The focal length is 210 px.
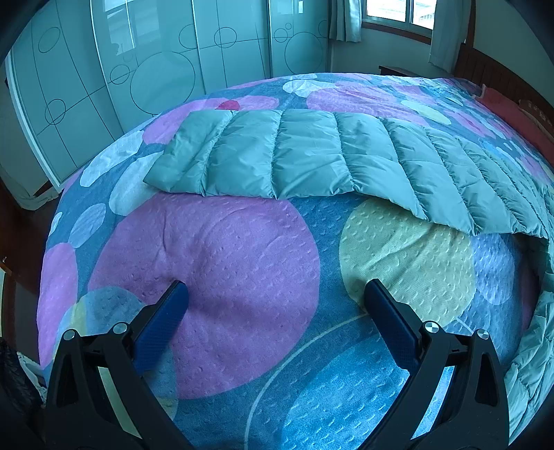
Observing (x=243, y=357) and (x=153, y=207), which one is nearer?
(x=243, y=357)

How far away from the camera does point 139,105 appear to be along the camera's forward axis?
1.122m

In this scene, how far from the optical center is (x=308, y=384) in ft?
0.244

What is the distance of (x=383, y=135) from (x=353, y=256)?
12.6 cm

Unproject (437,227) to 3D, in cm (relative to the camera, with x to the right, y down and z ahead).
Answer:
(11.4, 0.3, 12.1)

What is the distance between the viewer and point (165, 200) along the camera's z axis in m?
0.145

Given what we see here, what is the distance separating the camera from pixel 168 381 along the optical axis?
7.2cm

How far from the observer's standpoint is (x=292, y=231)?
0.124m

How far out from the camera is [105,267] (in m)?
0.110

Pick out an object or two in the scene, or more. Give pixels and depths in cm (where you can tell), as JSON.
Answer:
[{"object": "curtained window", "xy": [398, 13]}, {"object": "dotted bedspread", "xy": [242, 262], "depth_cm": 11.3}]

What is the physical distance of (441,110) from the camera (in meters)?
0.302

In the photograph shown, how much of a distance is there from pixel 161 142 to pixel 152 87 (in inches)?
57.63

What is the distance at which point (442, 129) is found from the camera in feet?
0.721

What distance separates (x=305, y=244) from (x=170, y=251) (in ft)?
0.265

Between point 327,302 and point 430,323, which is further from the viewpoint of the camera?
point 327,302

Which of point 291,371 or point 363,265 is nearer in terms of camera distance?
point 291,371

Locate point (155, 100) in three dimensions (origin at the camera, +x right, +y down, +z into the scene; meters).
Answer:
(-0.891, -0.903, 1.180)

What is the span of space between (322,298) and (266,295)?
2.8 cm
